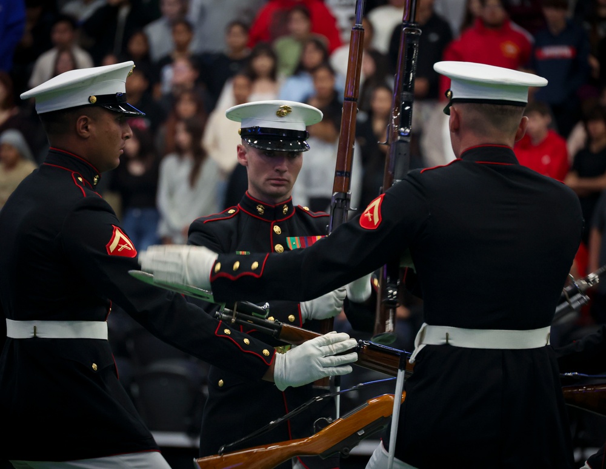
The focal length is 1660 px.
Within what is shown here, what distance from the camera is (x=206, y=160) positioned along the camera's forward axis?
1579 centimetres

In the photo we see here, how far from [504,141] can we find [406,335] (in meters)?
7.04

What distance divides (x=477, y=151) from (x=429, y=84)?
10.4 m

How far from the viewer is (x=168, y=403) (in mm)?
12008

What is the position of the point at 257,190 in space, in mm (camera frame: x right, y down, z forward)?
(-199, -195, 7297)

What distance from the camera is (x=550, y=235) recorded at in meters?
5.08

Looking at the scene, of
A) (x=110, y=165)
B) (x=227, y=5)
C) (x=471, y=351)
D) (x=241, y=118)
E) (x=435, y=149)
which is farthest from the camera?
(x=227, y=5)

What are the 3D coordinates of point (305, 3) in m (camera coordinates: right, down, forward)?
(0.02, -2.34, 16.75)

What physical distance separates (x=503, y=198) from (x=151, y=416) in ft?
24.0

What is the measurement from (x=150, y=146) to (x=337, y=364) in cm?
1062

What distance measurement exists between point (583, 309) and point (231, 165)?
13.2 ft

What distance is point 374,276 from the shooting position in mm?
7730

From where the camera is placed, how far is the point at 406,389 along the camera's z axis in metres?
5.29

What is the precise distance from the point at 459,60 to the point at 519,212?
10.8m

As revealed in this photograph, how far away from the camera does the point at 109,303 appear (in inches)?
231

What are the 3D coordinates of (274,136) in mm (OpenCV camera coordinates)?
(-126, -431, 7266)

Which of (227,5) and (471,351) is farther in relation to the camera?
(227,5)

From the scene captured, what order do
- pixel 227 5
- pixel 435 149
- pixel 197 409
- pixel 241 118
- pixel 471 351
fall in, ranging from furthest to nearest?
pixel 227 5 > pixel 435 149 > pixel 197 409 > pixel 241 118 > pixel 471 351

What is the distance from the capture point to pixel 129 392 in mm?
12156

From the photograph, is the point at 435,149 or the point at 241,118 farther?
the point at 435,149

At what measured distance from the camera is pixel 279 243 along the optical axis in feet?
23.6

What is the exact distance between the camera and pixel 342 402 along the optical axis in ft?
37.5

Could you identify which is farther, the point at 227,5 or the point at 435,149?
the point at 227,5
